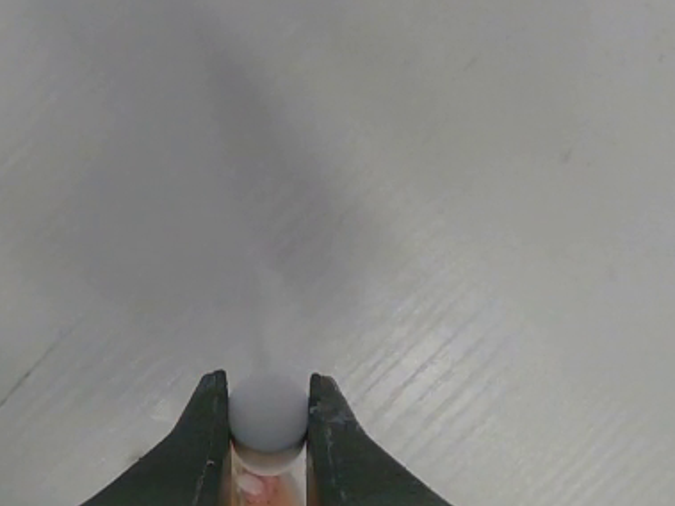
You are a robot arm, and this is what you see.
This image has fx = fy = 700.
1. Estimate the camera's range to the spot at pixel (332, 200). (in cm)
Roughly 17.5 cm
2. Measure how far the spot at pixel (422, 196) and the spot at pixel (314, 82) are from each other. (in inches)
Roughly 1.5 in
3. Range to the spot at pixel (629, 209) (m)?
Roughly 0.185 m
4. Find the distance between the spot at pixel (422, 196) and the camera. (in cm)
Roughly 17.8 cm
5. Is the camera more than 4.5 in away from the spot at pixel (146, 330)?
Yes
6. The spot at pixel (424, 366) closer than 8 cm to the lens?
No
